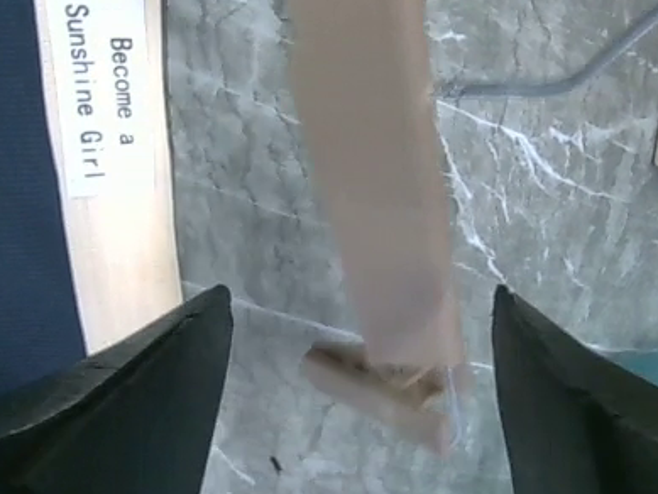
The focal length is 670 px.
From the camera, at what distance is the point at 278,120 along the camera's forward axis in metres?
0.24

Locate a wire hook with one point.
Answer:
(616, 48)

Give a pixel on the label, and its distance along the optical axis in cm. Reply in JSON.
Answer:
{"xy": [105, 92], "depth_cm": 21.3}

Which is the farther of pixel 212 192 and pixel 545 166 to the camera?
pixel 545 166

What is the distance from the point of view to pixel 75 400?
3.48 inches

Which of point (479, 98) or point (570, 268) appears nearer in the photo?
point (479, 98)

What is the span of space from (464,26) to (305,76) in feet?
0.45

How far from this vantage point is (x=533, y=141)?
0.904 feet

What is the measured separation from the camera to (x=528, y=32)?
253mm

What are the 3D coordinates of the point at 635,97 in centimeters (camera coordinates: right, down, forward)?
(13.5, -6.6, 28.1)

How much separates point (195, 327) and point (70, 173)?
0.12 m

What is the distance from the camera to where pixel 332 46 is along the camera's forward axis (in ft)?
0.40

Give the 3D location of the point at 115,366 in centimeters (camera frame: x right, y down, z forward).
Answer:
(-3.1, 1.7, 10.1)

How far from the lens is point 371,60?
0.12 meters

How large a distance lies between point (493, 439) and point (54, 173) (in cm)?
24.8

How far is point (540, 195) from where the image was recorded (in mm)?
289

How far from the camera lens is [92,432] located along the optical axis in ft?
0.28

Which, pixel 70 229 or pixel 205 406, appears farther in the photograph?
pixel 70 229
